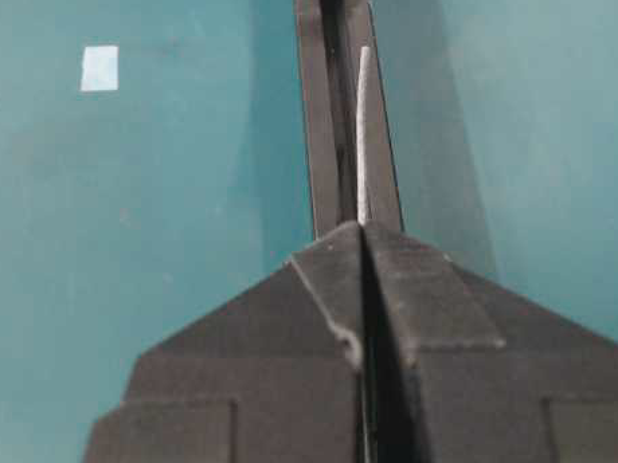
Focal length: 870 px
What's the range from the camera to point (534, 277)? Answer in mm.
approx. 224mm

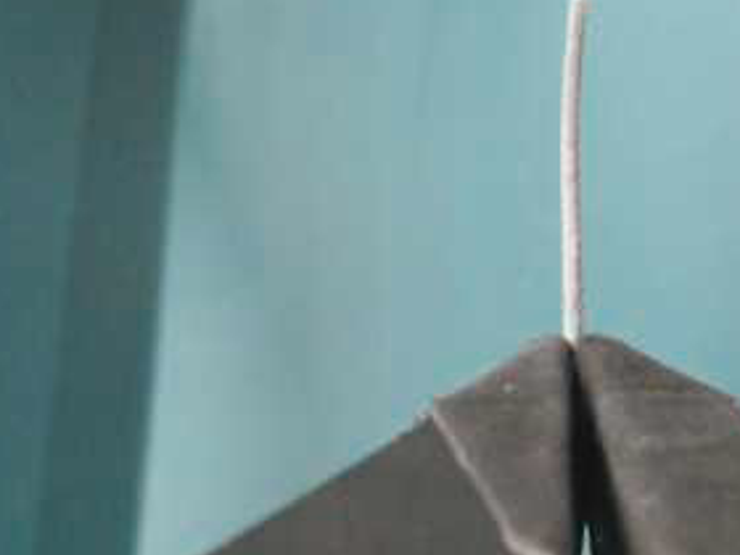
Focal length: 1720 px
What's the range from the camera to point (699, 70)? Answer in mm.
approx. 254mm

